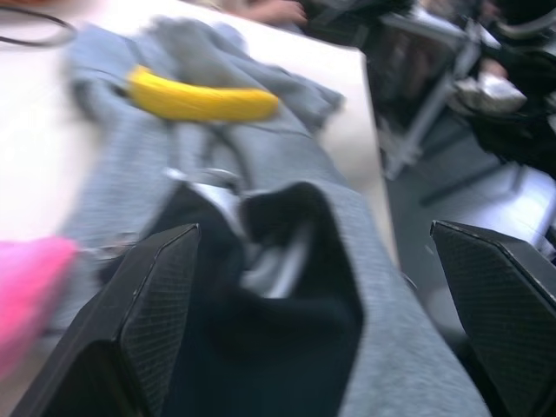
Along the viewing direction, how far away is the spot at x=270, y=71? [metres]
0.37 metres
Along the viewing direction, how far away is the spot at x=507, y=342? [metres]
0.07 metres
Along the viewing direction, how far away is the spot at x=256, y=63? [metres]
0.38 metres
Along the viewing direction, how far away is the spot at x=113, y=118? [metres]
0.28 metres
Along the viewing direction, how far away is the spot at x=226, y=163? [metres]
0.29 metres
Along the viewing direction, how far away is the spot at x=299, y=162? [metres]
0.30 metres
